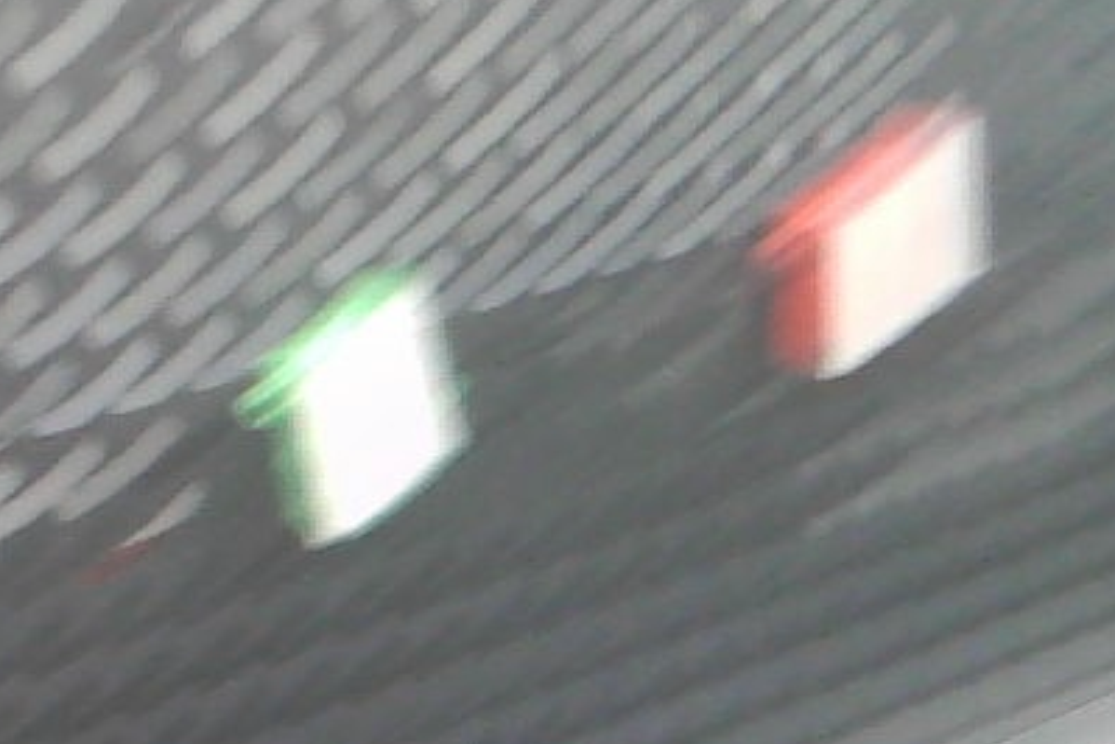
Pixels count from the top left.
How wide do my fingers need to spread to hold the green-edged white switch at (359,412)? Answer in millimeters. I'd estimate 47 millimeters.
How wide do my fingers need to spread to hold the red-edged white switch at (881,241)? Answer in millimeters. I'd estimate 68 millimeters.
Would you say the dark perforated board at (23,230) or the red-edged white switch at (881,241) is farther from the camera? The red-edged white switch is further away.
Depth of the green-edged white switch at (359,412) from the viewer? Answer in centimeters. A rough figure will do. Maybe 28 centimeters.
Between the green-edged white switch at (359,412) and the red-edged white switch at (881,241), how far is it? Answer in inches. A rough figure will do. It comes to 5 inches.
